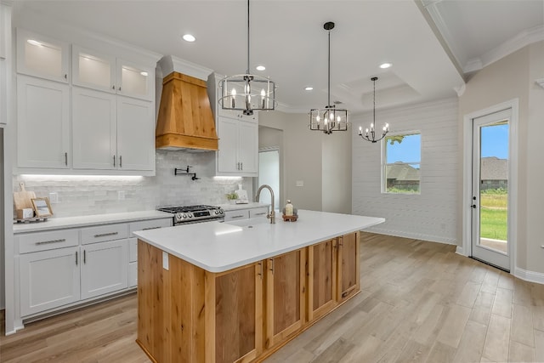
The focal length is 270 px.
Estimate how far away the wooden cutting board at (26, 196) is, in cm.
271.7
